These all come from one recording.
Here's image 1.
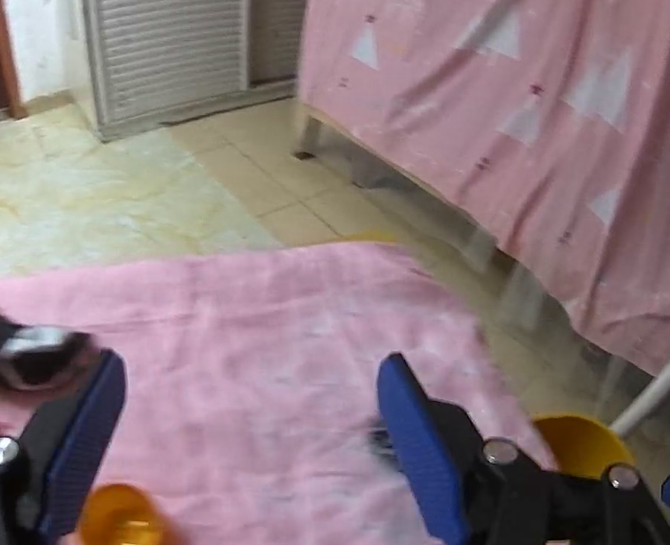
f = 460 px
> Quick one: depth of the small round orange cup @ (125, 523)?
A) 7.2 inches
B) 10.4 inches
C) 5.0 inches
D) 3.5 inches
A)
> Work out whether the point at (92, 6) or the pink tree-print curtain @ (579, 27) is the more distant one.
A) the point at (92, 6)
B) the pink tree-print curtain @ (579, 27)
A)
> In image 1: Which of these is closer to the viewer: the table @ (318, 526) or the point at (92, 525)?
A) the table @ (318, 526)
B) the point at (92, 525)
B)
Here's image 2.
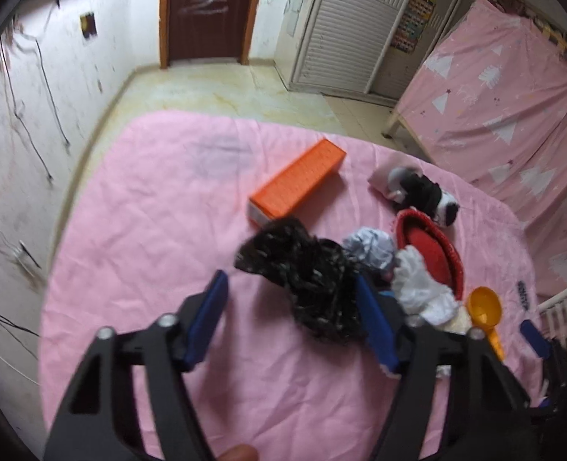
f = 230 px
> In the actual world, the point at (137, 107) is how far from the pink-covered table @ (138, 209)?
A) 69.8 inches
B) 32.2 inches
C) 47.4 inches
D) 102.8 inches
A)
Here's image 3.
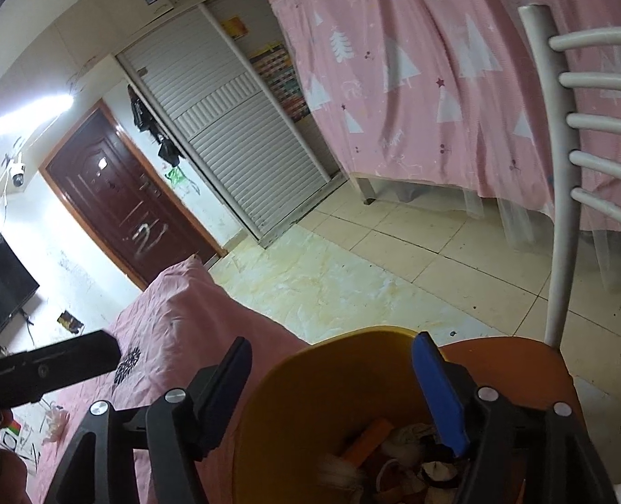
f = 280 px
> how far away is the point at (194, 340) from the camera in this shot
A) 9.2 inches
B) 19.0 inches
A)
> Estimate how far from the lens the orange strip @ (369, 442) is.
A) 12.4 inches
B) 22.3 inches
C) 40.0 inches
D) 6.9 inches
A)
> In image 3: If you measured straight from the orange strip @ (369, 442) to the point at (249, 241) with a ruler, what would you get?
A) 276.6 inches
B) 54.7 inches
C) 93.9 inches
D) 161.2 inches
C)
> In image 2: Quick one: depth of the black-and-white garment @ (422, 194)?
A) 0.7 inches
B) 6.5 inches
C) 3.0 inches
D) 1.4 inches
B)
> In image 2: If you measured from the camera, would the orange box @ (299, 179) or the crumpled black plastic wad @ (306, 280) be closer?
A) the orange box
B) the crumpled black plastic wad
B)
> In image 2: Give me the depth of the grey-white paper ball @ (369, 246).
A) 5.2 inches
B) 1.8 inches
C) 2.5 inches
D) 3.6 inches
A)
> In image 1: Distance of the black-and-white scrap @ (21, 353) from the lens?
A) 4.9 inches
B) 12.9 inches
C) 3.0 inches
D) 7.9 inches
D)
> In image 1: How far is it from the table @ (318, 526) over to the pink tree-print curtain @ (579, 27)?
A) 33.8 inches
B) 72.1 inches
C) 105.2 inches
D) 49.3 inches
D)
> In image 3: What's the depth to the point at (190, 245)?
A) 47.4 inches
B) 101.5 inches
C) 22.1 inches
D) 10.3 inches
B)
